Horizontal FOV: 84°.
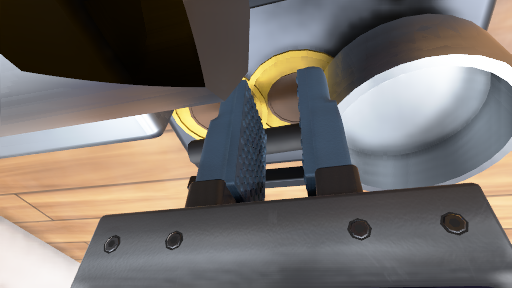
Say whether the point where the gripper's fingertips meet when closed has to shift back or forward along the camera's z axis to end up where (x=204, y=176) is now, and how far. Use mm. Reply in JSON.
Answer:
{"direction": "back", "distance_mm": 41}

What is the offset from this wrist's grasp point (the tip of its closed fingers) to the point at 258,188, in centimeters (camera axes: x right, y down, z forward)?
(-1.0, 3.5, -1.7)

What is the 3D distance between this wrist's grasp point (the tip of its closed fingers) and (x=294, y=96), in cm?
8.5

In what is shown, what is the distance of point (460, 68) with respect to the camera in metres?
0.16

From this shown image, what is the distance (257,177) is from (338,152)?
0.04 meters

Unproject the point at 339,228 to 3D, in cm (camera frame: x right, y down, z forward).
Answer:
(1.8, 1.8, 6.1)

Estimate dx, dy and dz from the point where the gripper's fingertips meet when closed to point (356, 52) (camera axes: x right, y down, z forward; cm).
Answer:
(4.3, -3.2, 2.2)

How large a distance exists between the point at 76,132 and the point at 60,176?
0.42 m

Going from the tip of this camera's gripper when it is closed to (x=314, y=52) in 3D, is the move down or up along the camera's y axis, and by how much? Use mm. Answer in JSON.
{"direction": "up", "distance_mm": 43}

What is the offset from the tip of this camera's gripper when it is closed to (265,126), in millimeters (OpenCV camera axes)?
(-3, 2, 105)

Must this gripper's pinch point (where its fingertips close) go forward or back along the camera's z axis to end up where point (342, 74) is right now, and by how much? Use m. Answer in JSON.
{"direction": "forward", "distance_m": 0.022}

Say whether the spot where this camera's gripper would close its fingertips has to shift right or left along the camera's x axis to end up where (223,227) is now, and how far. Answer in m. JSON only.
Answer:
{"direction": "left", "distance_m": 0.019}

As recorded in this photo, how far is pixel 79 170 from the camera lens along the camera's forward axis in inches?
14.43

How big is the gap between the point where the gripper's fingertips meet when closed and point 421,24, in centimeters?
8.4

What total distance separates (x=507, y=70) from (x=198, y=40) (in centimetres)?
15.8

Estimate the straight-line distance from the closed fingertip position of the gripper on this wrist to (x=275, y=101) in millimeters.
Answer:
87

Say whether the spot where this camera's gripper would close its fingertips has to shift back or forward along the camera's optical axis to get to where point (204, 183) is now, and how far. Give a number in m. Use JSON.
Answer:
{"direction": "back", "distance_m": 0.045}

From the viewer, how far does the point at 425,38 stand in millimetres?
131

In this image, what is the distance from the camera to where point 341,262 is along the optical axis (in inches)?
2.22

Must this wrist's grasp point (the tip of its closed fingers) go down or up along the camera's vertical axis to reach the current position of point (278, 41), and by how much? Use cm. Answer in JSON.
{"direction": "up", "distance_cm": 5.0}
